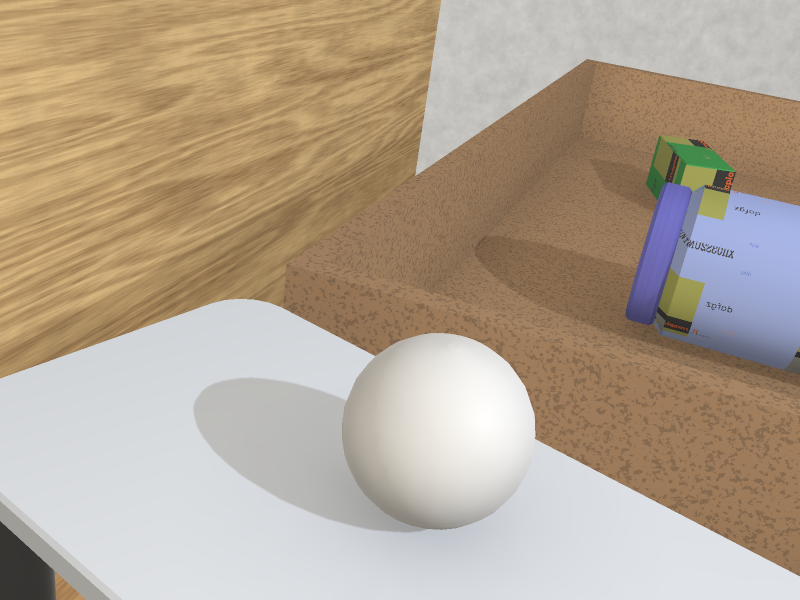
From the viewpoint of this photo, the ball located at (438,431) is 16.7 centimeters away.
The camera is separated from the jar located at (722,274) by 40.0 centimeters.
In camera coordinates, the point at (1,366) has a depth of 47.4 centimeters.
From the viewpoint of this photo, the point at (20,482) is 18.6 centimeters away.
The range from the camera to the point at (261,522) is 18.5 centimeters.
The real-world distance between the point at (20,482) and the ball located at (438,431) is approximately 9.4 centimeters.
In this image, the point at (214,110) is behind the point at (769,245) by roughly 20.7 centimeters.
The point at (485,501) sits 17.4 centimeters from the camera.
